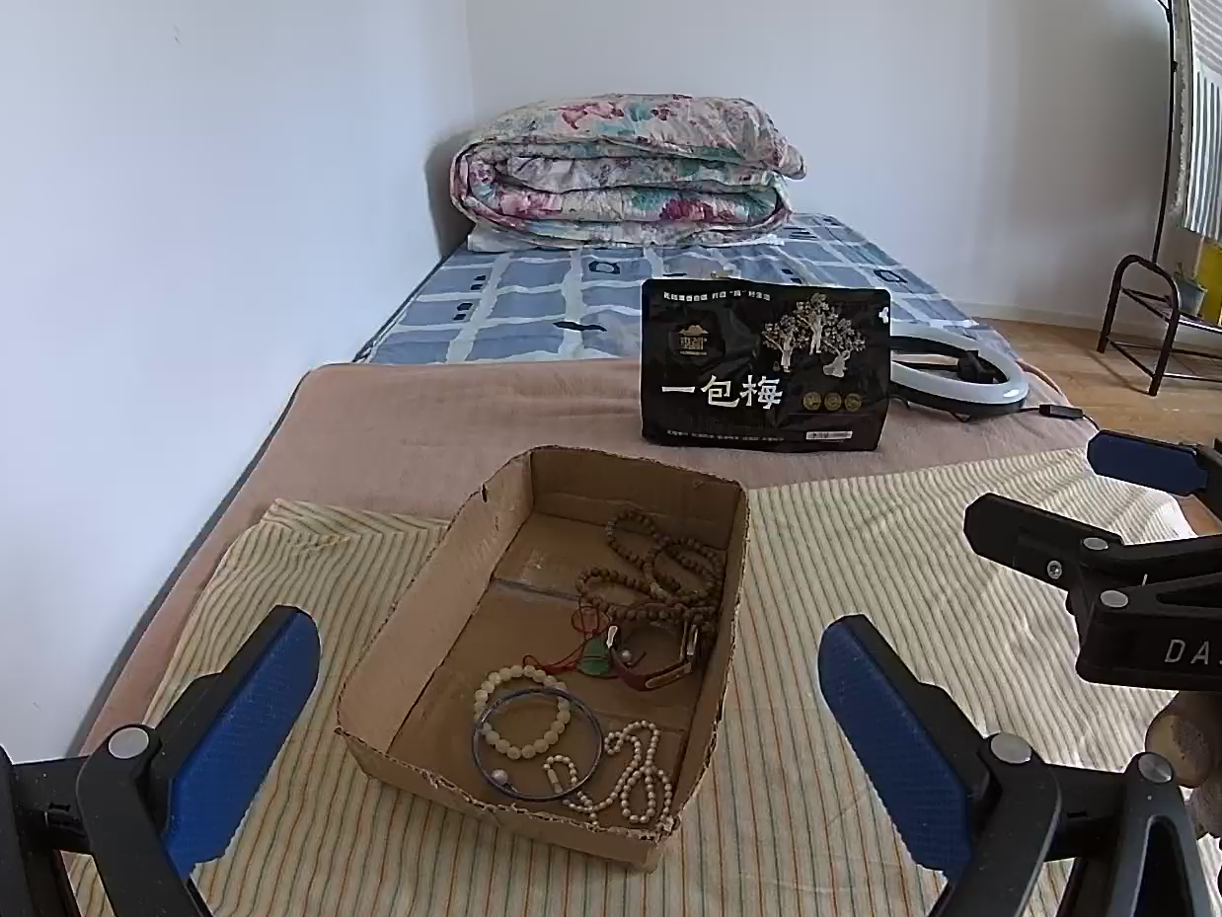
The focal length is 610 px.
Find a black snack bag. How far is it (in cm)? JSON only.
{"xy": [744, 365], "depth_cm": 53.1}
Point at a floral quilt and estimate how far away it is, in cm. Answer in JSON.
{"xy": [601, 170], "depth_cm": 116.4}
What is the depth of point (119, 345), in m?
0.377
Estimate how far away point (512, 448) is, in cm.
57.2
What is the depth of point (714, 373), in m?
0.535
